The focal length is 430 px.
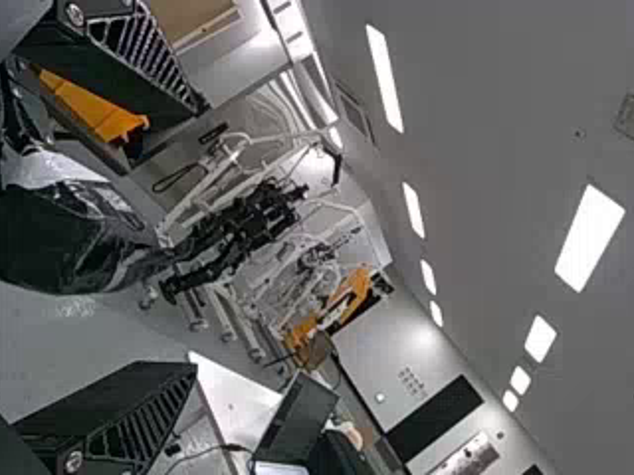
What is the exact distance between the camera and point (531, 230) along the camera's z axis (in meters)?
3.503

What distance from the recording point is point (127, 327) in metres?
2.622

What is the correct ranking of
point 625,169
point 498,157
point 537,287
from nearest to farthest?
1. point 625,169
2. point 498,157
3. point 537,287

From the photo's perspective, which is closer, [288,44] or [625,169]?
[625,169]

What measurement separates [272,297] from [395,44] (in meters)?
3.403

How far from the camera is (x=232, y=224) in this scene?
3294mm

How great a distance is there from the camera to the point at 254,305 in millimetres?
5446

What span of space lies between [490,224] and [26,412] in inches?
149.68

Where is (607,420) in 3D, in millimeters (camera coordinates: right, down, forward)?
(3126, 1983, 4348)

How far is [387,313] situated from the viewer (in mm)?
8395

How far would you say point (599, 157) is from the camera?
2.331 metres

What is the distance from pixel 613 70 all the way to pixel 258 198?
235.1 cm

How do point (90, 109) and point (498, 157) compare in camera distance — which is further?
point (498, 157)

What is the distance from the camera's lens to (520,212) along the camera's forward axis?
351.8 cm

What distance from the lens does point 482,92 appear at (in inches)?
117.86

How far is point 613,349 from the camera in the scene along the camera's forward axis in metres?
3.453

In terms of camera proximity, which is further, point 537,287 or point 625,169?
point 537,287

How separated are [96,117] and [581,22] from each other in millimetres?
2138

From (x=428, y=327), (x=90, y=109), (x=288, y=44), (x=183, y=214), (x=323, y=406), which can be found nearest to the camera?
(x=323, y=406)

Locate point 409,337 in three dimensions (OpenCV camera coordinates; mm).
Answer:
(1809, 1958, 8292)

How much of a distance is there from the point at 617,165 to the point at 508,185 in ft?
3.819

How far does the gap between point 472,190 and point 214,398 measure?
3560 millimetres

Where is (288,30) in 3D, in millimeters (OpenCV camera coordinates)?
(-328, -2432, 5068)
